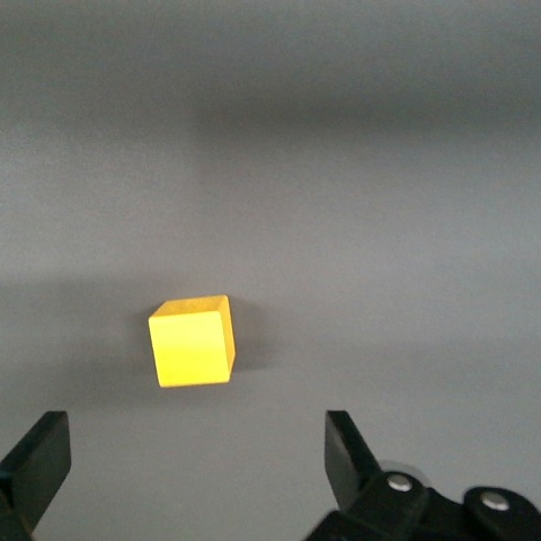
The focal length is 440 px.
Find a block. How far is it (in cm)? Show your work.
Pixel: (189, 342)
Edge pixels: (187, 299), (197, 384)
Size in pixels = √((197 − 187)² + (384 − 299)²) = 86 px
Actual size ≈ 6.0 cm
Distance = focal length × actual size ÷ size in pixels = 440 × 6.0 ÷ 86 = 30.7 cm
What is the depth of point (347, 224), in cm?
32.5
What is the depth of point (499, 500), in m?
0.095
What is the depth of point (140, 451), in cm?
35.4
